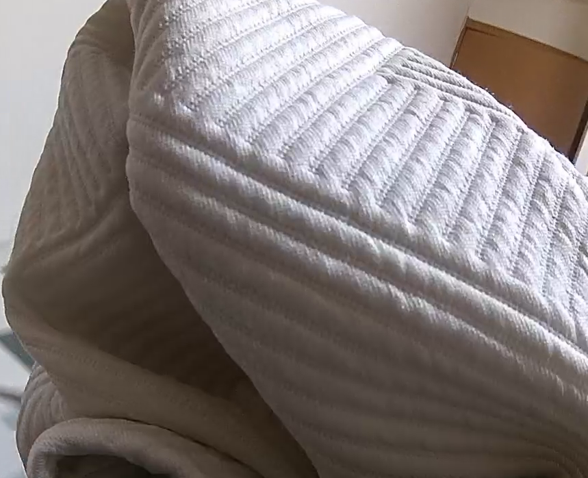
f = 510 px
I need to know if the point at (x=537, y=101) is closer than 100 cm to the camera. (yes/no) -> no
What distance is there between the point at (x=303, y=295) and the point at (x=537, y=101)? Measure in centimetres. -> 277.9
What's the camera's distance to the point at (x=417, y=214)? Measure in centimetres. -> 6.9
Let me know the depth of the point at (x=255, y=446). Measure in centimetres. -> 7.7
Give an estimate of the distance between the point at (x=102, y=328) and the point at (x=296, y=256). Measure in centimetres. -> 3.7
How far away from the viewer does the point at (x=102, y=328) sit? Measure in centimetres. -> 7.9
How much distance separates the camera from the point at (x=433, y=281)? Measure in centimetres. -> 6.5
